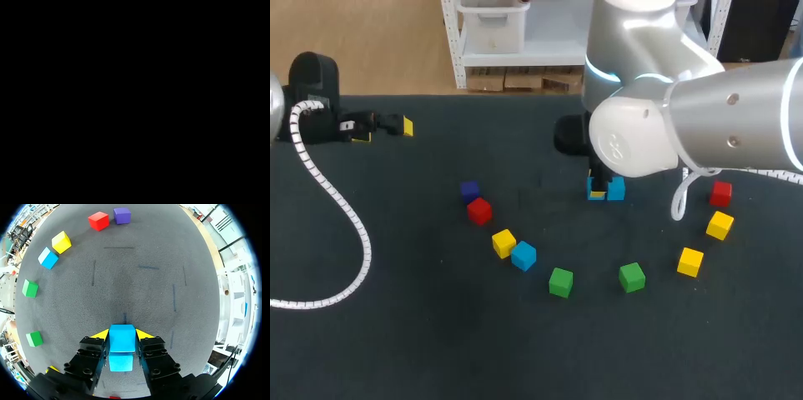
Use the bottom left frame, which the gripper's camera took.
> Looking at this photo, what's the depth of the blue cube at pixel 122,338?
It's 3.6 inches away.
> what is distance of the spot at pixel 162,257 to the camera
5.2 inches, roughly.
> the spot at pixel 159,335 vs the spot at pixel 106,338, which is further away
My answer is the spot at pixel 159,335.
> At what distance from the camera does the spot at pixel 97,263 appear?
Maybe 4.8 inches.
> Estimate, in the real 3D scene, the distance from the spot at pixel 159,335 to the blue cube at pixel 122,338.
Around 2.7 inches.
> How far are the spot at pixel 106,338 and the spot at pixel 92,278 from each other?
My estimate is 3.4 inches.
